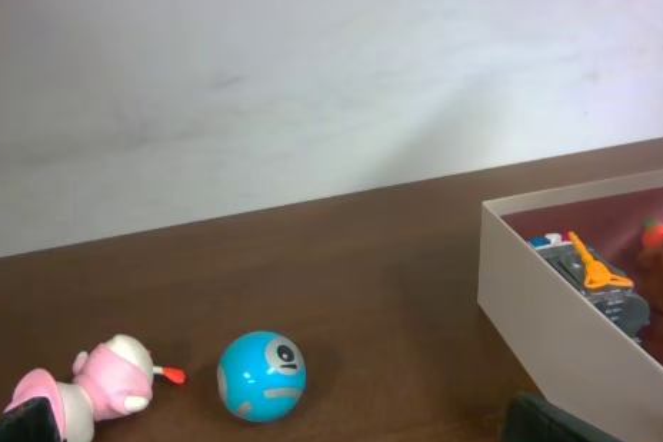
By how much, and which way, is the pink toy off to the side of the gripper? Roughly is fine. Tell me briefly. That's 13 centimetres to the left.
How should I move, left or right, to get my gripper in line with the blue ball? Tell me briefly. left
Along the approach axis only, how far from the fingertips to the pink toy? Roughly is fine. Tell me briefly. That'd be 17 centimetres.
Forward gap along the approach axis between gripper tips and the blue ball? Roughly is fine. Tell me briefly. It's 15 centimetres.
